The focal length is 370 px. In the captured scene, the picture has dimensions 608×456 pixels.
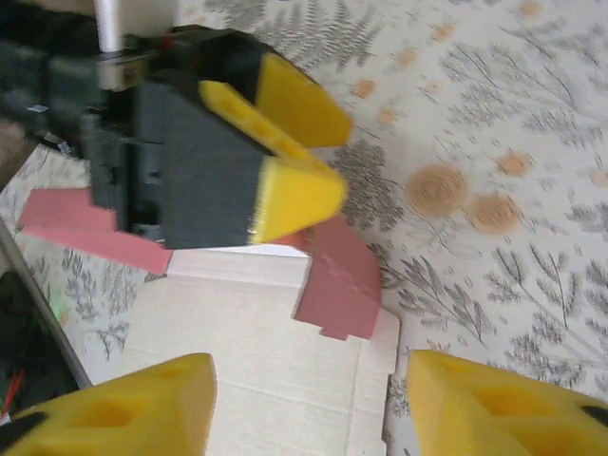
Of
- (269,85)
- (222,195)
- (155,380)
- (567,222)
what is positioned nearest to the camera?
(155,380)

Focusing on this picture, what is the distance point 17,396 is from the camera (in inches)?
14.05

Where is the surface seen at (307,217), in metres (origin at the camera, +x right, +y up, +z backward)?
(0.000, 0.004, -0.138)

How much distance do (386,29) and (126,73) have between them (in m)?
0.27

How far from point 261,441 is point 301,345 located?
0.07 meters

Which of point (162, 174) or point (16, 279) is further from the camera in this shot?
point (16, 279)

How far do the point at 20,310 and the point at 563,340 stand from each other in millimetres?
496

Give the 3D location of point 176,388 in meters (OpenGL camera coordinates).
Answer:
(-0.025, -0.031, -0.072)

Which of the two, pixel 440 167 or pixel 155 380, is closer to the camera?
pixel 155 380

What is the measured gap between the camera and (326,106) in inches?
8.13

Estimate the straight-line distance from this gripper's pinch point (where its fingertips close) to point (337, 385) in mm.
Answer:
173

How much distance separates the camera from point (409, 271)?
255 millimetres

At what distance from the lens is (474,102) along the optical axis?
0.28 m

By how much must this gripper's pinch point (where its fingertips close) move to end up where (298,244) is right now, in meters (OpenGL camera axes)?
(-0.004, 0.029, -0.059)

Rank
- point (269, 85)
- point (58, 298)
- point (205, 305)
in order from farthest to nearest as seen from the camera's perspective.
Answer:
point (58, 298) > point (205, 305) > point (269, 85)

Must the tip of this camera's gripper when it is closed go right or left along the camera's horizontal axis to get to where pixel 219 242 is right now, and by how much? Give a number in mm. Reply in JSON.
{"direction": "left", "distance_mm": 32}

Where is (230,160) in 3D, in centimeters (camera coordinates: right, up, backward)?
(-2.4, 2.1, -11.7)

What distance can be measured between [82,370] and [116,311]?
6.3 cm

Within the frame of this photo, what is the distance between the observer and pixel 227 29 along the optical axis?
0.20m

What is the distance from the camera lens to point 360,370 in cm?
24.7

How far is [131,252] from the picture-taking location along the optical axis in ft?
0.98

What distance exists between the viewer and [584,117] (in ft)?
0.79

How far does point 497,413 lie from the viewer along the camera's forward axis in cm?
7.3

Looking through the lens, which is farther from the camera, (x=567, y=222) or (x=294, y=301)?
(x=294, y=301)

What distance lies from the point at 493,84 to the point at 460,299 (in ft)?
0.54

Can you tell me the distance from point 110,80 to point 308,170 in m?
0.08

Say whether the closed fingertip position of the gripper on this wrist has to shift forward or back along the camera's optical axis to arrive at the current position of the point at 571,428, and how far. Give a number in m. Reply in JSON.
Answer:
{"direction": "back", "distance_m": 0.035}
